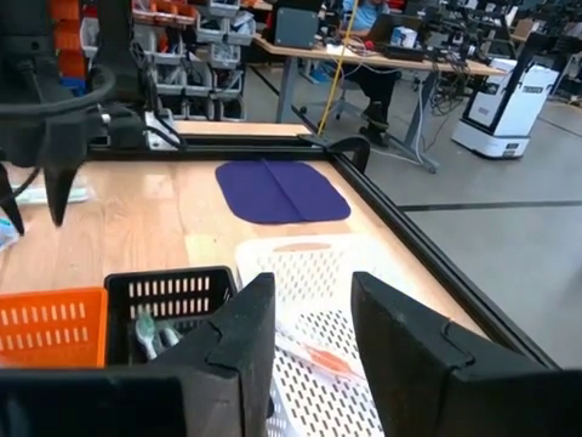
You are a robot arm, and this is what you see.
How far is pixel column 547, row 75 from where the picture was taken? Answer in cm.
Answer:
318
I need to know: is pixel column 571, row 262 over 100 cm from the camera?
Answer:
yes
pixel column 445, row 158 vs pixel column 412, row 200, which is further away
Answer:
pixel column 445, row 158
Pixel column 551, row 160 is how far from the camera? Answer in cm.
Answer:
369
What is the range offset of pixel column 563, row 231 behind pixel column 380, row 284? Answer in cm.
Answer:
246
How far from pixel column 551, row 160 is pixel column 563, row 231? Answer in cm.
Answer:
145
